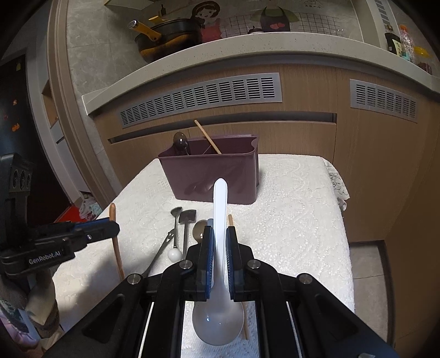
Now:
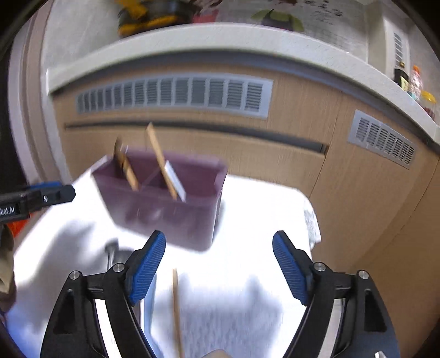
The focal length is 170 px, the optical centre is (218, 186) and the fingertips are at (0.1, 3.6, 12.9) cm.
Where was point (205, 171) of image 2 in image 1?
[243, 141]
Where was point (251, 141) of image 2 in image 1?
[275, 122]
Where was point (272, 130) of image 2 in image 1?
[289, 111]
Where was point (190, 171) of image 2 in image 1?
[232, 143]
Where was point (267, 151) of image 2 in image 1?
[289, 129]
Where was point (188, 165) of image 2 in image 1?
[229, 138]
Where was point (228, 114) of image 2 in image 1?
[253, 105]
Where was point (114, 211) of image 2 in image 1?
[175, 188]
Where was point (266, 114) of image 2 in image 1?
[281, 99]
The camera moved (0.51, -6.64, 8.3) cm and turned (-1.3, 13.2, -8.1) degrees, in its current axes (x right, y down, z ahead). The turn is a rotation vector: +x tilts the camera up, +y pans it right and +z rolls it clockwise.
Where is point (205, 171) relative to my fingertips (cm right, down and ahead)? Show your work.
Match in image 1: (243, 141)
Lens distortion: too large to triangulate
Estimated depth: about 23.0 cm
Right of the camera = (x - centre x) * depth / focal length = (205 - 218) * 23.0 / 170 = -1.8 cm
Down from the camera = (y - centre y) * depth / focal length = (171 - 186) * 23.0 / 170 = -2.0 cm
Offset = (right, down, depth) - fingertips = (-1.8, -2.0, 23.0) - (0.1, 3.6, 12.9) = (-1.9, -5.6, 10.1) cm
Between the fingers? no
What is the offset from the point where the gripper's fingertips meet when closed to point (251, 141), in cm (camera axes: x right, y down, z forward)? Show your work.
Match in image 1: (275, 122)
Lens distortion: too large to triangulate
Estimated depth: about 34.6 cm
Right of the camera: about 6.9 cm
Down from the camera: about -9.5 cm
Offset = (right, down, depth) - fingertips = (6.9, -9.5, 34.6) - (0.1, 3.6, 12.9) = (6.8, -13.1, 21.7) cm
Between the fingers? no
